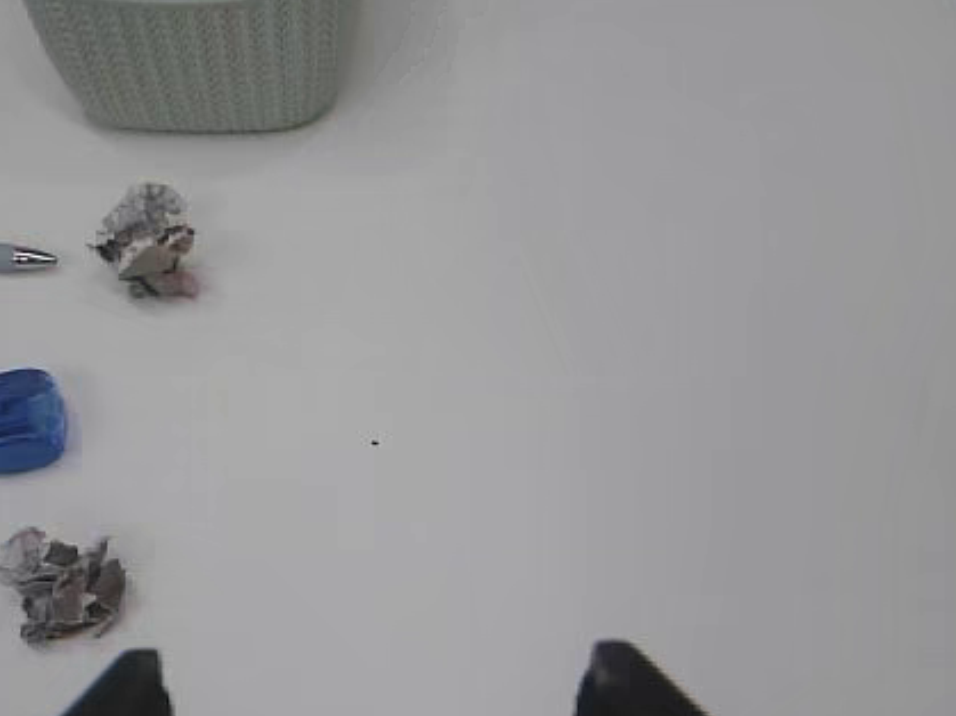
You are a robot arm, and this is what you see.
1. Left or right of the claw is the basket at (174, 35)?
left
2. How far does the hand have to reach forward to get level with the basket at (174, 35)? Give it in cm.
40.1 cm
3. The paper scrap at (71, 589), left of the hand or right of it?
left
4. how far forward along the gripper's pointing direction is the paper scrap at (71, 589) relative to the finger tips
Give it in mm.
212 mm
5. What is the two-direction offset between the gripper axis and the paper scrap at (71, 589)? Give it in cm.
9.2 cm to the left; 11.9 cm down
